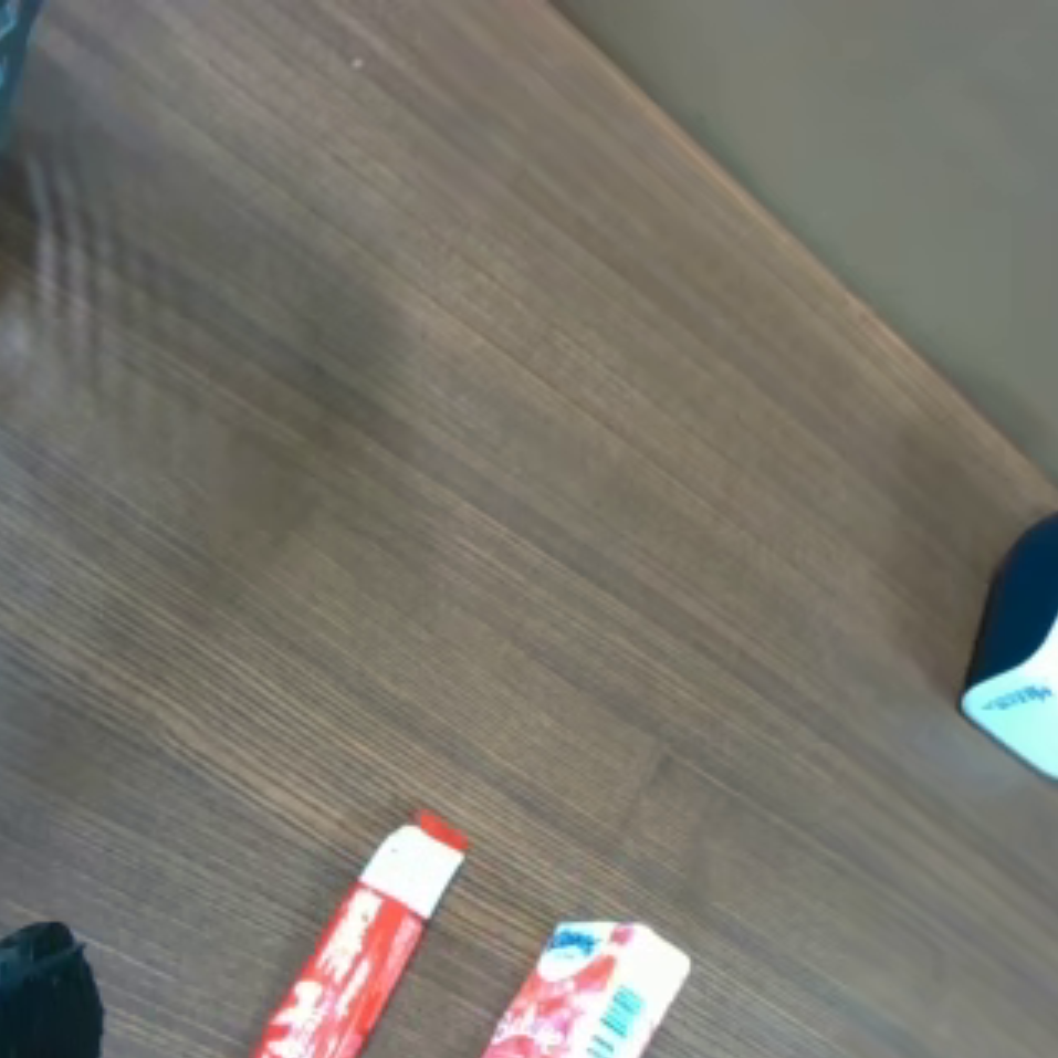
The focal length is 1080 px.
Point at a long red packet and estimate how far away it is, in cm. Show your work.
Location: (336, 999)
Opposite edges: (289, 993), (365, 1035)
Size in pixels = √((365 − 289)² + (1035 − 993)²) = 87 px
Physical size ≈ 2.7 cm
Depth = focal length × physical size ÷ size in pixels = 1080 × 2.7 ÷ 87 = 33.5 cm
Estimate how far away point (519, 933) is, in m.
0.377
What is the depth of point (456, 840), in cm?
37.4
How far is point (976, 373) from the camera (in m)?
0.583
